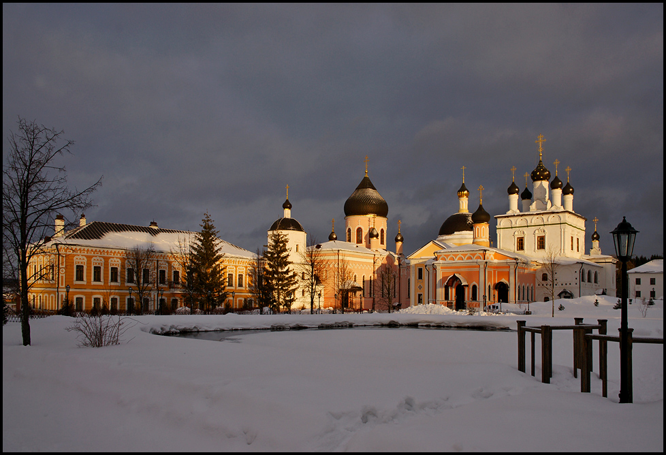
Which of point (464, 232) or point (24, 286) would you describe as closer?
point (24, 286)

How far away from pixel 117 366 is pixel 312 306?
89.1ft

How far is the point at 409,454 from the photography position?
5578 mm

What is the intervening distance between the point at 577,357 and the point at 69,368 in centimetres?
957

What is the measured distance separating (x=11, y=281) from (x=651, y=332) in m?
21.4

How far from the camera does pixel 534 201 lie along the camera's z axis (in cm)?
5269

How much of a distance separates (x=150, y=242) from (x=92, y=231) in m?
4.51

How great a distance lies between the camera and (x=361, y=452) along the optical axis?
19.0 feet

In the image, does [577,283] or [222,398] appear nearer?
[222,398]

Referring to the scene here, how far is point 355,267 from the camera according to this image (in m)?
50.5

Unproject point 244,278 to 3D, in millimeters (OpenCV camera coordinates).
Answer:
(-7783, 4443, 47094)

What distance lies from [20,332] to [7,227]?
442 cm

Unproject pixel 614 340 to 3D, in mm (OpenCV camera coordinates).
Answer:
(4451, 1792, 8500)

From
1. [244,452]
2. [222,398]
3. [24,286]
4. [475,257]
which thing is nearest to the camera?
[244,452]

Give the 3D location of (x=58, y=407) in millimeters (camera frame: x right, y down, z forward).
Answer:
(-4182, 2748, 8203)

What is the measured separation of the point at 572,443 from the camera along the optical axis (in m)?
5.67

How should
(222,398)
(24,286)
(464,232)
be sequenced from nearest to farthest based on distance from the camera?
(222,398)
(24,286)
(464,232)

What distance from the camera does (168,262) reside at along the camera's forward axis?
4238 cm

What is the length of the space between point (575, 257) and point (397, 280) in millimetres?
17227

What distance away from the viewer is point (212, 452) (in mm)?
6281

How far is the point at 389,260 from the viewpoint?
181 feet

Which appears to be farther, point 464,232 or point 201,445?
point 464,232

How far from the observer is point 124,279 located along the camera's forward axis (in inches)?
1549
